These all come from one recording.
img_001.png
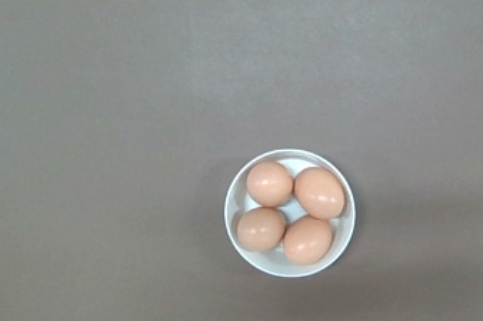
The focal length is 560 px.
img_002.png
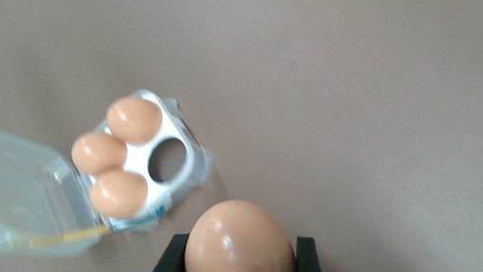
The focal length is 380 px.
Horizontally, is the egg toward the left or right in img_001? Right.
